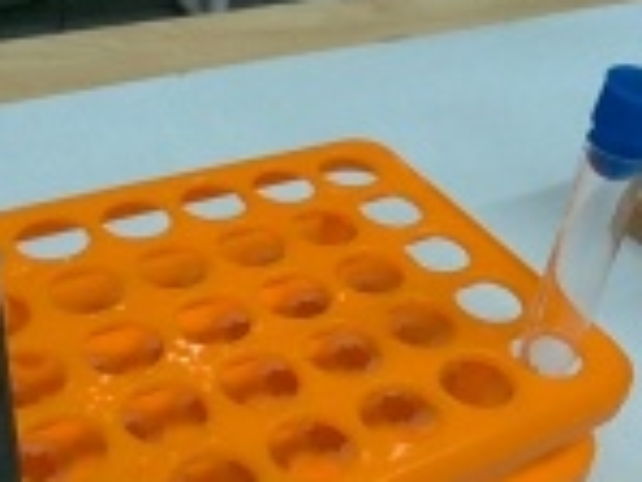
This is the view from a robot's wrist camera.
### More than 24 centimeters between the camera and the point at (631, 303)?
yes

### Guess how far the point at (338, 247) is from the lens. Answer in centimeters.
25.0 centimeters

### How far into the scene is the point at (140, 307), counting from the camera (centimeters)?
22.2 centimeters

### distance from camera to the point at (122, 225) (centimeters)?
27.1 centimeters

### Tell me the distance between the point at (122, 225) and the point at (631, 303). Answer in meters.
0.177 meters

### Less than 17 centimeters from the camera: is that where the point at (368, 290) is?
no

